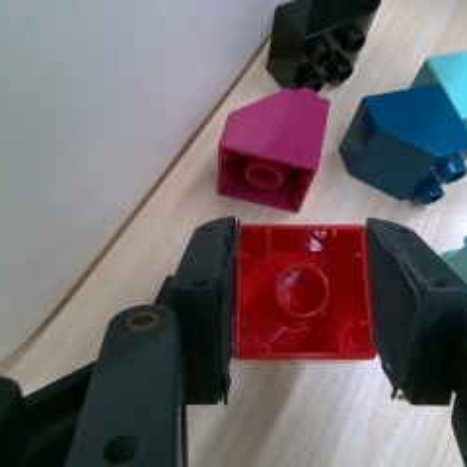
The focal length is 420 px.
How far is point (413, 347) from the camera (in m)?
0.076
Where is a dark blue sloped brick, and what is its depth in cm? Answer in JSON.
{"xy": [403, 137], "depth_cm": 14.0}
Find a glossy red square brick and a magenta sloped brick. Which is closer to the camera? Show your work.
Glossy red square brick: pixel (302, 292), depth ≈ 9.5 cm
Magenta sloped brick: pixel (277, 146), depth ≈ 13.2 cm
Comparison: 9.5 < 13.2
Answer: glossy red square brick
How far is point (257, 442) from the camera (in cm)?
12.7
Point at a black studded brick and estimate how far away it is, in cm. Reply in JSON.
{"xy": [316, 39], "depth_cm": 15.7}
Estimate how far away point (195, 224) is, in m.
0.153
